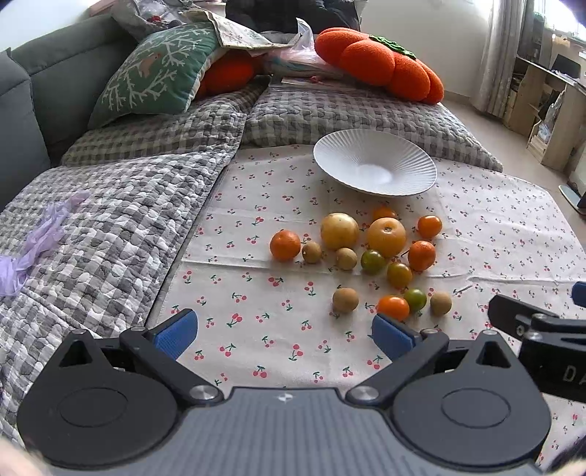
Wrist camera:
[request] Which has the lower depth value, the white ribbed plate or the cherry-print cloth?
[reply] The cherry-print cloth.
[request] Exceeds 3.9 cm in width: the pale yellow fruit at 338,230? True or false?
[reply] True.
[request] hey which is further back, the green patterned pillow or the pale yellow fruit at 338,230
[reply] The green patterned pillow.
